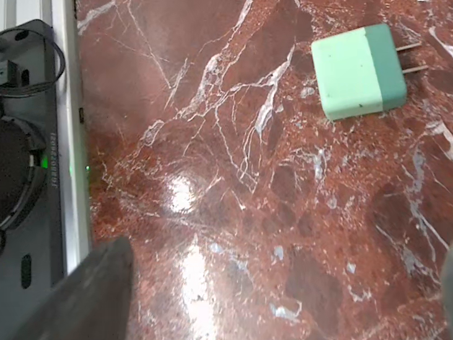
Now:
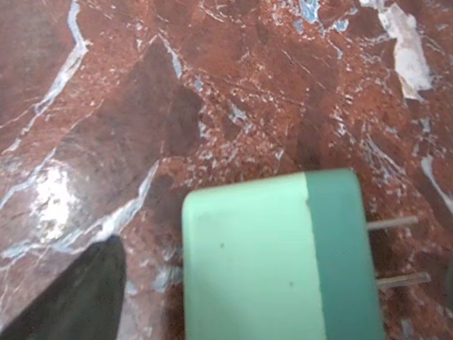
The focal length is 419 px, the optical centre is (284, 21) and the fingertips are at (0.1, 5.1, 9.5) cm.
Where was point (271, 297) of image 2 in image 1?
[352, 72]
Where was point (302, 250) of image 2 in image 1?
[364, 52]
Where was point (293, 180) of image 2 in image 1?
[358, 30]
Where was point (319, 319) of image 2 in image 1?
[375, 78]
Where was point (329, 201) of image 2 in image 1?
[376, 34]
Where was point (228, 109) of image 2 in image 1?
[325, 18]
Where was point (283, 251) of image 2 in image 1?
[356, 53]
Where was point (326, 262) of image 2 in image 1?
[375, 55]
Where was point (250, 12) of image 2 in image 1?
out of view
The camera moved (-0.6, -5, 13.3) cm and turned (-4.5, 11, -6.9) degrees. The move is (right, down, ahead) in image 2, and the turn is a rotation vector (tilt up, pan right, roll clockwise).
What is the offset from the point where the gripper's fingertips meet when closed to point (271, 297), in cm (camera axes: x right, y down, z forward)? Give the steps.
Match in image 1: (352, 72)
Lens distortion: small
With the camera's turn undone = (352, 72) rotated by (4.5, -11, 6.9) degrees = (266, 41)
Disparity in y = 41 - 297 = -256 px
Pixels from centre = 41 - 21 = 20 px
Depth = (focal length * move down - pixels from centre * move ahead) / disparity = (419 * (-5) - 20 * 13.3) / (-256) = (-2095 - 266) / (-256) = -2361 / (-256) = 9.2 cm
Right of the camera: about -0.3 cm
Down from the camera: about 5.7 cm
Offset = (right, down, depth) - fingertips = (-0.3, 5.7, 9.2) - (0.1, 5.1, 9.5) = (-0.4, 0.6, -0.3) cm
Between the fingers? yes
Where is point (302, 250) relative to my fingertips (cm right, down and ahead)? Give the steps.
Match in image 1: (364, 52)
Lens distortion: small
With the camera's turn undone = (364, 52) rotated by (4.5, -11, 6.9) degrees = (280, 23)
Disparity in y = 23 - 250 = -227 px
Pixels from centre = 23 - 21 = 2 px
Depth = (focal length * move down - pixels from centre * move ahead) / disparity = (419 * (-5) - 2 * 13.3) / (-227) = (-2095 - 26.6) / (-227) = -2121.6 / (-227) = 9.3 cm
Right of the camera: about 0.4 cm
Down from the camera: about 4.8 cm
Offset = (right, down, depth) - fingertips = (0.4, 4.8, 9.3) - (0.1, 5.1, 9.5) = (0.3, -0.3, -0.2) cm
Between the fingers? yes
